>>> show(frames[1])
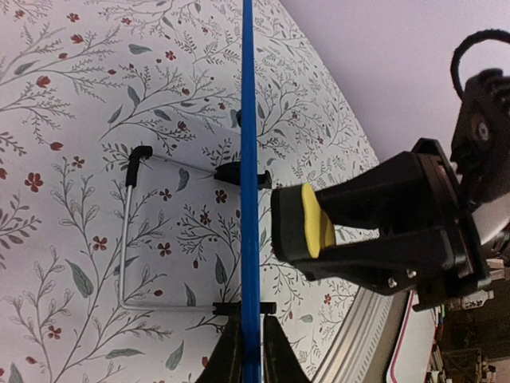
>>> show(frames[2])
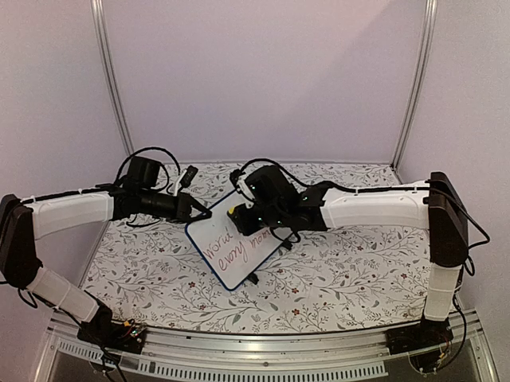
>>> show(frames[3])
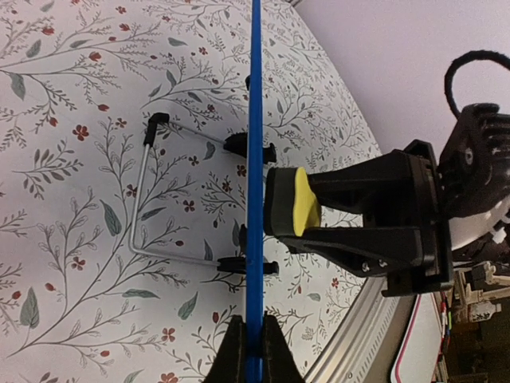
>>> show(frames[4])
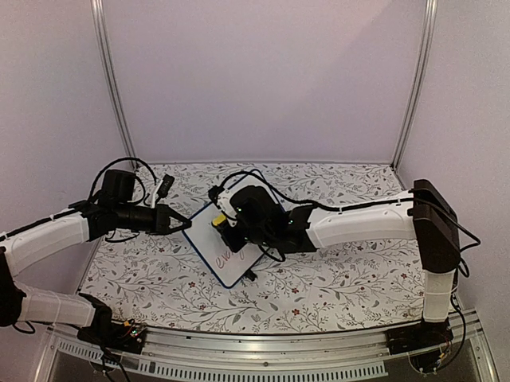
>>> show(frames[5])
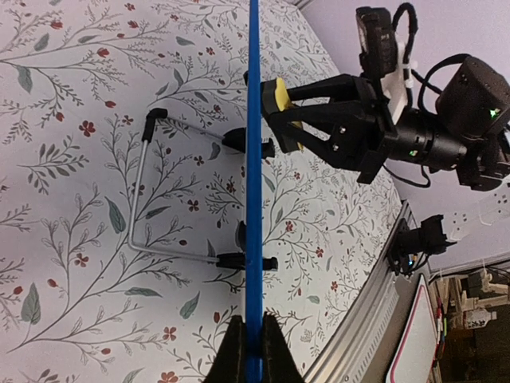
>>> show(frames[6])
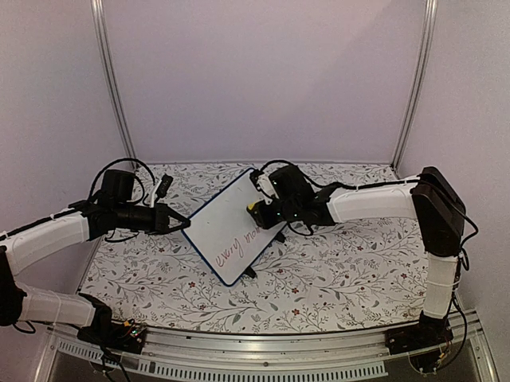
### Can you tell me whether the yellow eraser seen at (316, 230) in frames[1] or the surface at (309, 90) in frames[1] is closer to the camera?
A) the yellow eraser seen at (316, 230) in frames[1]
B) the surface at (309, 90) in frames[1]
A)

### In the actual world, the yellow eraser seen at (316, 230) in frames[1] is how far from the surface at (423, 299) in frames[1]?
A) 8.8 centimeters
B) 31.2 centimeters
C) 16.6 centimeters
A)

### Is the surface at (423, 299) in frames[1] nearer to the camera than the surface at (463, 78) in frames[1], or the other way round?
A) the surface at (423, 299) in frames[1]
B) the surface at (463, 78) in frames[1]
A)

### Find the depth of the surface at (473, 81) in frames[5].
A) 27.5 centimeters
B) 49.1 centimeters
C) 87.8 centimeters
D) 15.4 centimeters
D)

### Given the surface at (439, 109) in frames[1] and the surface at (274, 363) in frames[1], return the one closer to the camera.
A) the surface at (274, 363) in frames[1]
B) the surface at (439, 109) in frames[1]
A)

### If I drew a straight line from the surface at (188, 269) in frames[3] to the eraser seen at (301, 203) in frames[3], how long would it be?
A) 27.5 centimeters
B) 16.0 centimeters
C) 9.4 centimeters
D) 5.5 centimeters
B)

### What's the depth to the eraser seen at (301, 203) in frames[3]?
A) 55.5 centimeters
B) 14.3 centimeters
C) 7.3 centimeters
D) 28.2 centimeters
B)

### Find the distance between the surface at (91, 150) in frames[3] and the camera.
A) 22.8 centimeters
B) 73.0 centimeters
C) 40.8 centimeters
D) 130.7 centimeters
A)

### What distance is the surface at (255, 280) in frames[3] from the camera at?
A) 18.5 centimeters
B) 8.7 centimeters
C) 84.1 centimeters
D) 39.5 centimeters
B)

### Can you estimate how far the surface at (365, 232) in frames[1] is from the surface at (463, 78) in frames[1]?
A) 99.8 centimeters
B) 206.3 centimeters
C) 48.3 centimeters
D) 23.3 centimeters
C)

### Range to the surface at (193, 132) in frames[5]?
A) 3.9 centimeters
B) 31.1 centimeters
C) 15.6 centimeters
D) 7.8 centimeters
B)

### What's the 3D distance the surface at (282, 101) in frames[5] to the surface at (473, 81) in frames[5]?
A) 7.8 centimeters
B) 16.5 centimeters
B)

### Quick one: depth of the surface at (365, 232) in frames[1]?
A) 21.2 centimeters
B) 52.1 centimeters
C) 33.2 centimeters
B)

